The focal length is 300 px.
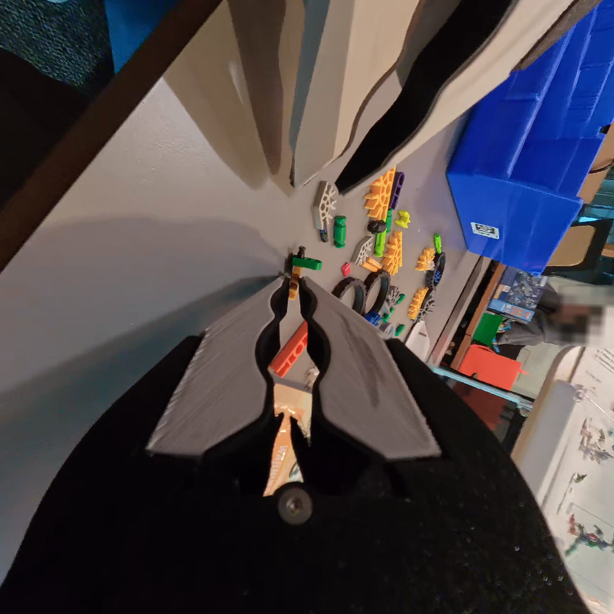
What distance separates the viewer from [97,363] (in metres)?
0.093

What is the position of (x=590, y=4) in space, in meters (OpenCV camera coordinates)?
(0.077, -0.083, 0.087)

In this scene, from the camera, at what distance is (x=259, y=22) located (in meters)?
0.097

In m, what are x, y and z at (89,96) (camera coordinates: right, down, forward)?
(-0.261, -0.252, 0.358)

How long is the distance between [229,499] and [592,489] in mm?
480

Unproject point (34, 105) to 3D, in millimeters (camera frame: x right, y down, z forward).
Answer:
(-159, -117, 172)

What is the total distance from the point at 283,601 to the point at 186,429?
0.123 ft

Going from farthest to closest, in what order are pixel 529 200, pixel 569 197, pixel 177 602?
pixel 529 200, pixel 569 197, pixel 177 602

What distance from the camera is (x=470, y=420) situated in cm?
7.2

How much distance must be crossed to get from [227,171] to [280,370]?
0.356ft

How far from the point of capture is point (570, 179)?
1.484ft

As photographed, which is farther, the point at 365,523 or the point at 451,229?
the point at 451,229

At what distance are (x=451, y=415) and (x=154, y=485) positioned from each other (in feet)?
0.218

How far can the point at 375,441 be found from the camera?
0.066 m

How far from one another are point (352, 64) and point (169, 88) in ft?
0.163

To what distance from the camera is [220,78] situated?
0.094 meters

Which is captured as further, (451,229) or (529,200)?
(451,229)

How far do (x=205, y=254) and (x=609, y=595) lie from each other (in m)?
0.523

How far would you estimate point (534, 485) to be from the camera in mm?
310

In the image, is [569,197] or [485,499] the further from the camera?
[569,197]

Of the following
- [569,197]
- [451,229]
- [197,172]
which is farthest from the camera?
[451,229]

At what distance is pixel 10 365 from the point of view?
2.96 inches

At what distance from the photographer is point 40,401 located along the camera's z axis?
8.4cm
